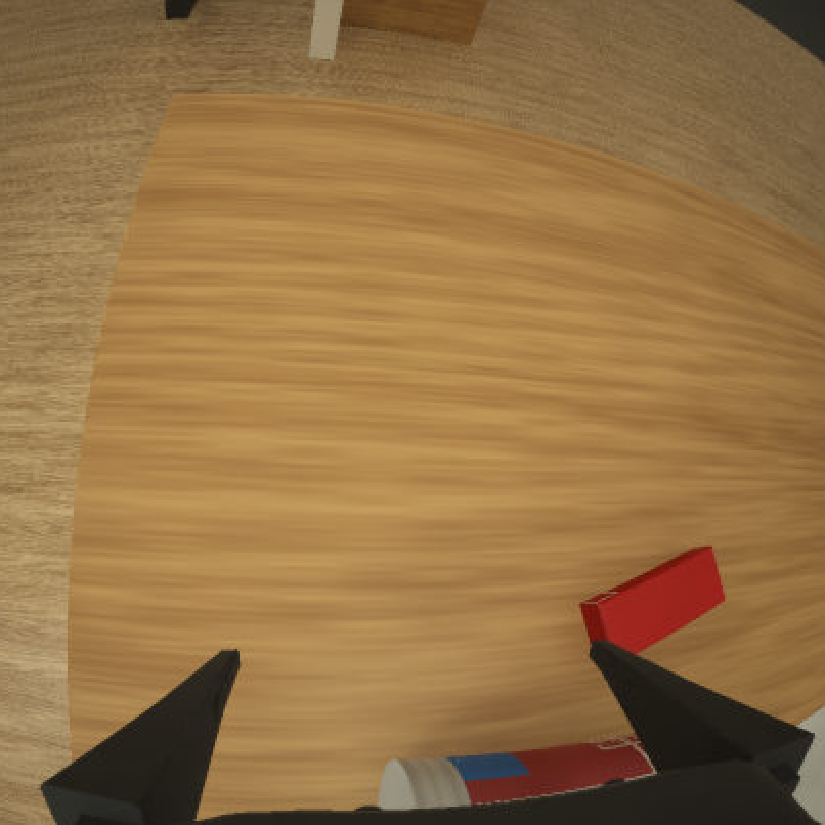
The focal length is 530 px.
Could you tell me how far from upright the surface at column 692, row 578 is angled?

90 degrees

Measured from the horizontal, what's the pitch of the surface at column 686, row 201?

0 degrees

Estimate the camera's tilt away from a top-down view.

24 degrees

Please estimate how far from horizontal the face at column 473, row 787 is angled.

62 degrees

